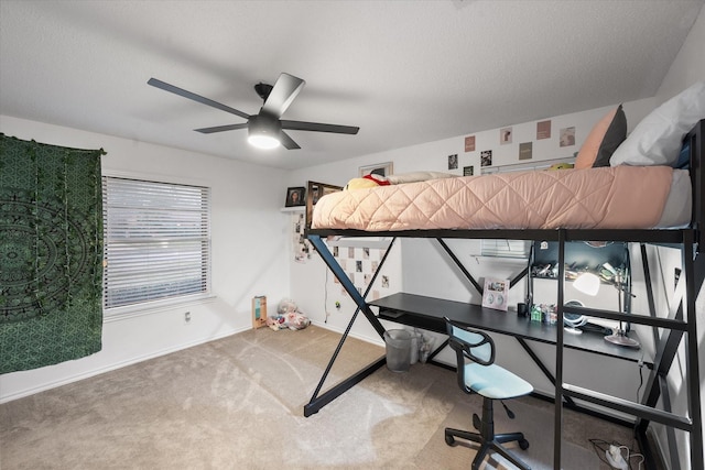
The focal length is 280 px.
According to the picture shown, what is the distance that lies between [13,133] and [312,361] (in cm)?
332

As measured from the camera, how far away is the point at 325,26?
1.29 m

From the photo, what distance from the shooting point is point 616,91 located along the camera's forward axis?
6.10ft

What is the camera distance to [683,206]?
3.21ft

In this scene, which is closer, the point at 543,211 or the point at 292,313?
the point at 543,211

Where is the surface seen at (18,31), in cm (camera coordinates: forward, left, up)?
(130, 158, 96)

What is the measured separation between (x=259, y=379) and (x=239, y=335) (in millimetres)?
1273

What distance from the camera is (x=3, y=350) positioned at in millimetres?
2223

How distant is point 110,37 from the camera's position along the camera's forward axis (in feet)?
4.46

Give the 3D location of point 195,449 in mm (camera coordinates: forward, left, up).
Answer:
(1775, 1011, -1384)

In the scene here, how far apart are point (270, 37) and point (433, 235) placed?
131 centimetres

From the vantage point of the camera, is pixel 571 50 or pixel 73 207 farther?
pixel 73 207

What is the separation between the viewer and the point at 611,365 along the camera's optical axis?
2045 mm

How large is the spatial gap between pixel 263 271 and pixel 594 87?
402 centimetres

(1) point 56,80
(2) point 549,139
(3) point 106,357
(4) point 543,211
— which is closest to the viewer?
(4) point 543,211

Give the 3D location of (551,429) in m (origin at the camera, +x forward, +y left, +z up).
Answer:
(1.91, -1.38, -1.35)

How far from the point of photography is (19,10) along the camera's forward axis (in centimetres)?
119

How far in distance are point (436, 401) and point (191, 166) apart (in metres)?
3.62

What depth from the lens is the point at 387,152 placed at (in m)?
3.32

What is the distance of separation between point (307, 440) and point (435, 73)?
2.48 m

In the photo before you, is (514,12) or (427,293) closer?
(514,12)

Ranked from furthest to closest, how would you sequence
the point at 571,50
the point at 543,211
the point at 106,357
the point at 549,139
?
the point at 106,357 > the point at 549,139 > the point at 571,50 > the point at 543,211

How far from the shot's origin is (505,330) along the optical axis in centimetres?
193
